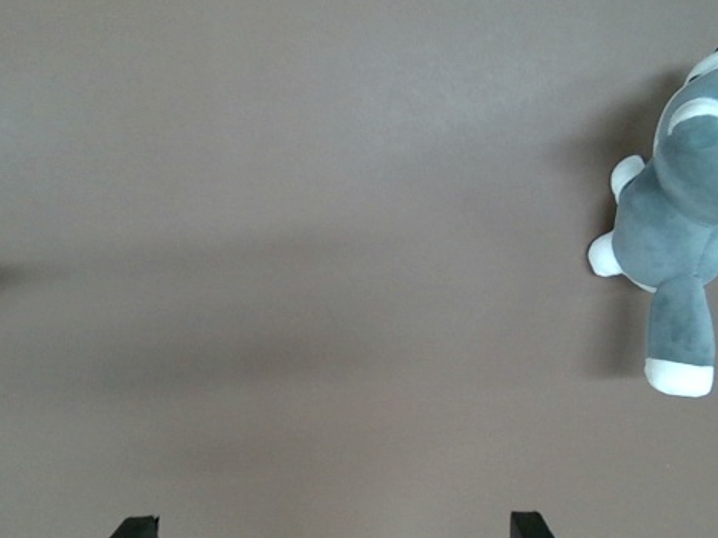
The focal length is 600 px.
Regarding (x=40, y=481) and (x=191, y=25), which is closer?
(x=191, y=25)

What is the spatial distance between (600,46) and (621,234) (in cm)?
16.6

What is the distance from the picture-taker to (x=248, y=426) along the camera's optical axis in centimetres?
60.0

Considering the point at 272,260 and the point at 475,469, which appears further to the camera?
the point at 475,469

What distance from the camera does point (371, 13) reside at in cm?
52.4

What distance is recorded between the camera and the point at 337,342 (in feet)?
1.907

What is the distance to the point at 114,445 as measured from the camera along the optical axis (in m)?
0.605

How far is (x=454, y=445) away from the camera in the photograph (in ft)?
1.972

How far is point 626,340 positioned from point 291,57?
1.359 ft

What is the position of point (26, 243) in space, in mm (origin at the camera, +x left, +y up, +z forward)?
(312, 23, 566)

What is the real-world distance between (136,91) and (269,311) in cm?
23.0

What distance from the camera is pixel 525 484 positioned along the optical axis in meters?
0.609

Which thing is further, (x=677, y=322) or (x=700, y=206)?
(x=677, y=322)

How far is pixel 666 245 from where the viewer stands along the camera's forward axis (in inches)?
18.67

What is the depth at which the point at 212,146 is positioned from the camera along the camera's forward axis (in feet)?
1.796

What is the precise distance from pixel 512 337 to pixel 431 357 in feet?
0.270

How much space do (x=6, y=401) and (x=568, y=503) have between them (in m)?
0.589

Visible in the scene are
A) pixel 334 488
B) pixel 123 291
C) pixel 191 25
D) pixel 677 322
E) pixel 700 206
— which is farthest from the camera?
pixel 334 488

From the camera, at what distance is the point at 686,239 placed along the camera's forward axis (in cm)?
46.4

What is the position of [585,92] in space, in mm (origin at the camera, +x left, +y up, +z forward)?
(-202, 157, 534)

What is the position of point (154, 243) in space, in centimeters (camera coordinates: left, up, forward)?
(19.1, 2.3, 56.5)

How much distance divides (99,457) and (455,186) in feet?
1.482

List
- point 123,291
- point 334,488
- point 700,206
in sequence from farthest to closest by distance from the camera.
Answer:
1. point 334,488
2. point 123,291
3. point 700,206
